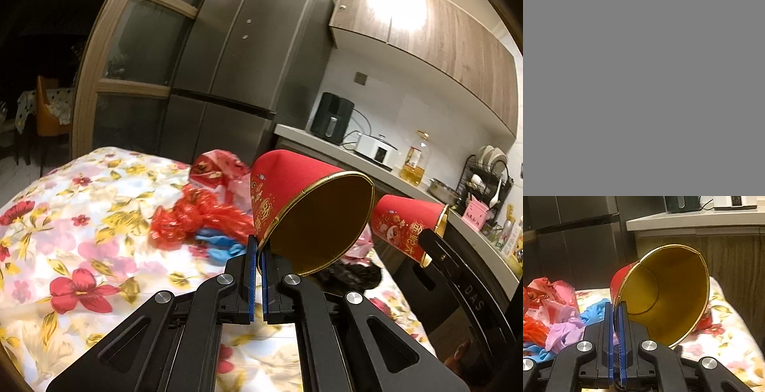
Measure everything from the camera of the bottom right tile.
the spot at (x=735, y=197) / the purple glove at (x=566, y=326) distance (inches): 38.2
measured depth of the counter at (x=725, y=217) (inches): 27.4
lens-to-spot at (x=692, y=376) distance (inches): 3.1
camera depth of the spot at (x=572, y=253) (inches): 40.4
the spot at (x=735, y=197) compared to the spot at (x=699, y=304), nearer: spot at (x=699, y=304)
